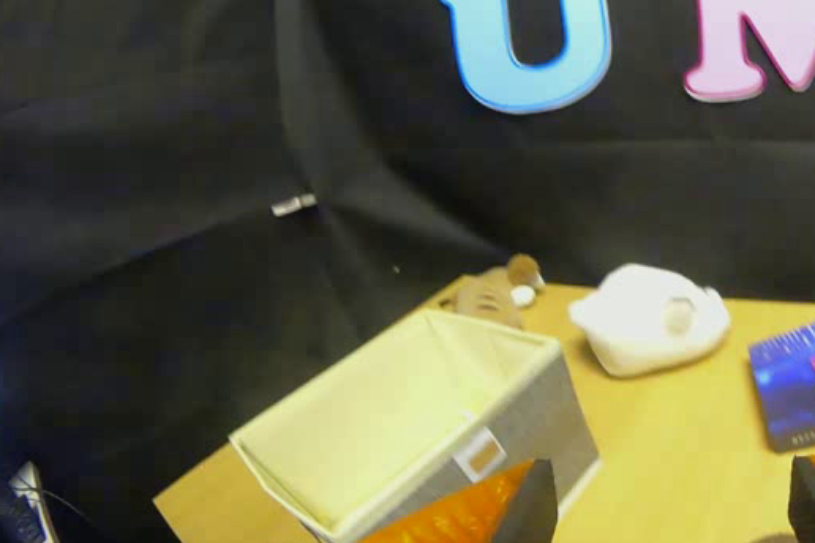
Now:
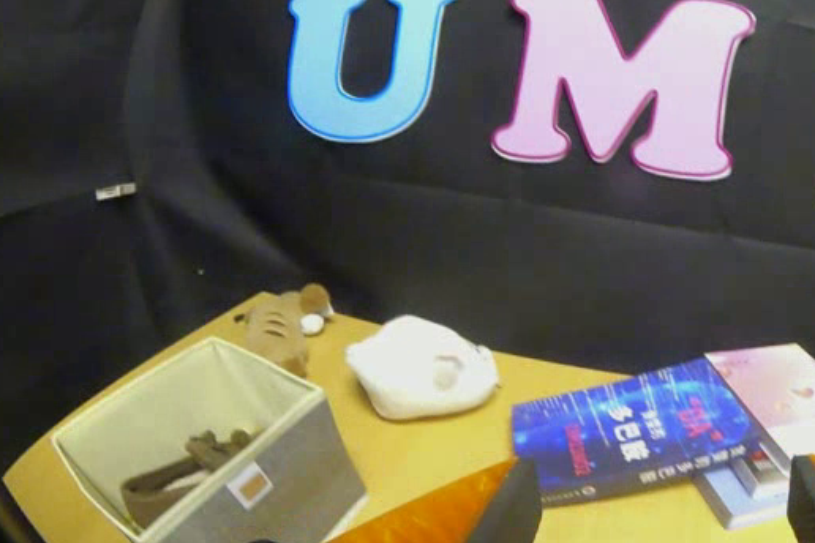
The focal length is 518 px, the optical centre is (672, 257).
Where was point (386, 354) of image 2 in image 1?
[613, 306]
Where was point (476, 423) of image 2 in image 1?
[709, 371]
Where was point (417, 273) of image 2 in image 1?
[627, 231]
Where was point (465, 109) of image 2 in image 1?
[647, 60]
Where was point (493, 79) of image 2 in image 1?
[671, 26]
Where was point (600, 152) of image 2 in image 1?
[797, 80]
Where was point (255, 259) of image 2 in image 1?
[451, 248]
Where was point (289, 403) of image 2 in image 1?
[518, 363]
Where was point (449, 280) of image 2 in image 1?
[661, 232]
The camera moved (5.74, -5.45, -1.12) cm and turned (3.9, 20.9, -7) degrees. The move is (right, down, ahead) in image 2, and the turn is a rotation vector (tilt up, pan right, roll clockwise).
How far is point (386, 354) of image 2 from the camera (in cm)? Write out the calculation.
Match in image 1: (613, 306)
Lens distortion: too large to triangulate
Depth ≈ 53.2 cm
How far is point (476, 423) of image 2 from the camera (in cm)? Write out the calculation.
Match in image 1: (709, 371)
Lens distortion: too large to triangulate
Depth ≈ 59.6 cm
